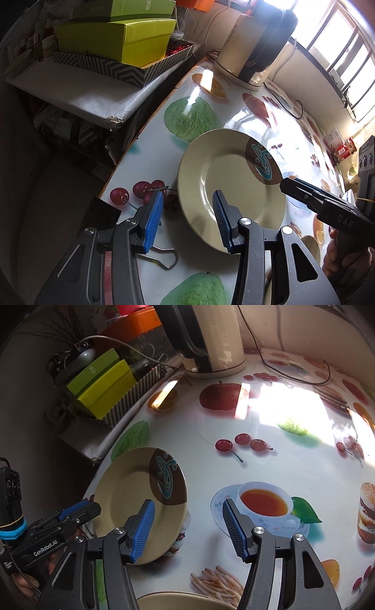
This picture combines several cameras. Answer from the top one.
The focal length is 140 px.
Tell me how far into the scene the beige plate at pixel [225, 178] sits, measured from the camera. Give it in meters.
Maybe 0.158 m.

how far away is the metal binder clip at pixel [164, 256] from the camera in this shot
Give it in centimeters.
Approximately 11.0 cm.

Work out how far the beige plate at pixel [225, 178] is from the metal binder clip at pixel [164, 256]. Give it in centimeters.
I get 10.5 cm.

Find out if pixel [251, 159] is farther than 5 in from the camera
Yep

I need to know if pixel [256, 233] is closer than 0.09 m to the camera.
Yep

